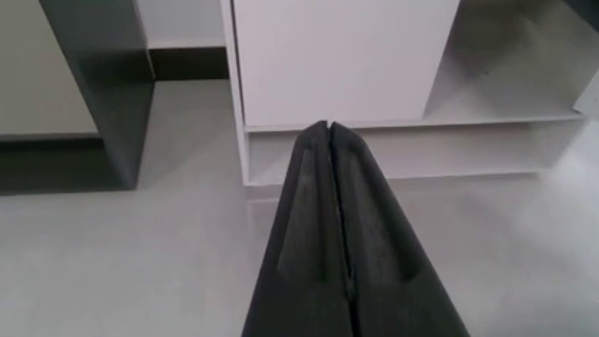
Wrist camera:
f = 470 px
Q: Compute the depth of the surface at [94, 195] in camera coordinates. A rough figure will do.
A: 71 cm
Q: What's the z-distance of the white cabinet at [334, 10] from the camera? A rough figure will do.
A: 49 cm
